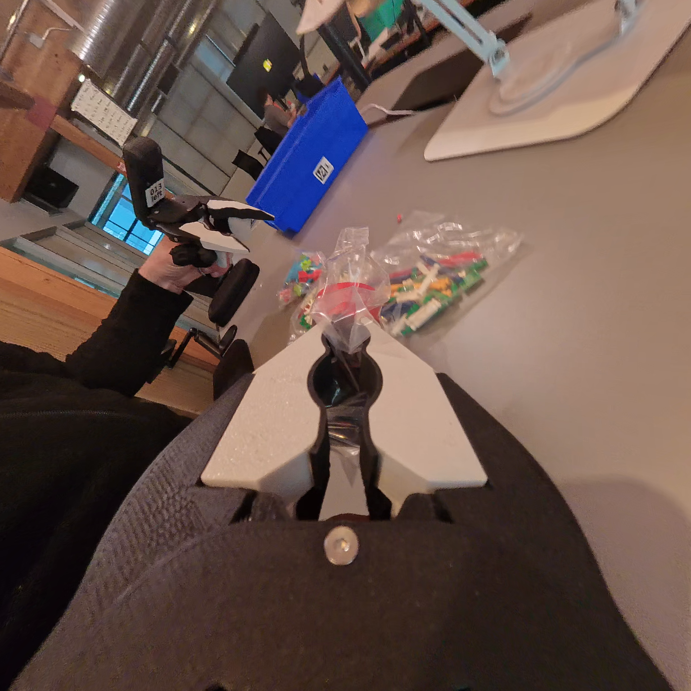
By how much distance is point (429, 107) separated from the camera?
47.7 centimetres

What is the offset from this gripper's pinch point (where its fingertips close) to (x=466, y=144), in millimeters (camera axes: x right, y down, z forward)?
(139, -216, 181)

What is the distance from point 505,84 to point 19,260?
3.341 ft

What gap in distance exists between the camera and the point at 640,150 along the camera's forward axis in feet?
0.641

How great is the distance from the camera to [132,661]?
3.8 centimetres

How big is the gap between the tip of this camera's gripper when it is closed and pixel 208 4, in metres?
7.567

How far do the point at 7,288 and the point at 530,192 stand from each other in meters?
0.935

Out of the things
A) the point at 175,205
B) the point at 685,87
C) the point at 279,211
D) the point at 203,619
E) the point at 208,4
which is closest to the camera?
the point at 203,619

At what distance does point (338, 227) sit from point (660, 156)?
392mm

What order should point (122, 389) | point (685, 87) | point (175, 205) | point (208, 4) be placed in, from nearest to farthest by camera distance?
point (685, 87) → point (175, 205) → point (122, 389) → point (208, 4)

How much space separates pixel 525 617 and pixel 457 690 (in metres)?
0.014

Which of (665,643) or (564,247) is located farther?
(564,247)

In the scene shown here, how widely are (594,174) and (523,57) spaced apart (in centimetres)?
23.3

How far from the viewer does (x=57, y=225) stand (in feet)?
13.662

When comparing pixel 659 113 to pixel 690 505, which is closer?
pixel 690 505

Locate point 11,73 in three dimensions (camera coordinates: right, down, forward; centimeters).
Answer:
(-385.5, -313.2, 334.4)

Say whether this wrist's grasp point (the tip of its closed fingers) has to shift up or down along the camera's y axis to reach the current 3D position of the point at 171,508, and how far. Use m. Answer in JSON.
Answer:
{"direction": "down", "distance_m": 0.048}

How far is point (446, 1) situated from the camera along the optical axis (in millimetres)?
297

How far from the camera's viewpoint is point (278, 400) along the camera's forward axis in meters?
0.084

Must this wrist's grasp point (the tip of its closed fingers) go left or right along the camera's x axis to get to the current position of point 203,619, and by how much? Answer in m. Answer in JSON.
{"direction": "left", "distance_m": 0.021}

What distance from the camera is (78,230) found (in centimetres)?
477.5

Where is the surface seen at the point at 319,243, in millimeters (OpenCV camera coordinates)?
(-47, -186, 531)

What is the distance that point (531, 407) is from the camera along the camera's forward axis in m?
0.174

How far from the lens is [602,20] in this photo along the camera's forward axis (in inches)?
10.43

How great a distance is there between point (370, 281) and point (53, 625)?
0.323 metres

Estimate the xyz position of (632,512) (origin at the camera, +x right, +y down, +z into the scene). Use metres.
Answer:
(0.126, 0.073, 0.128)
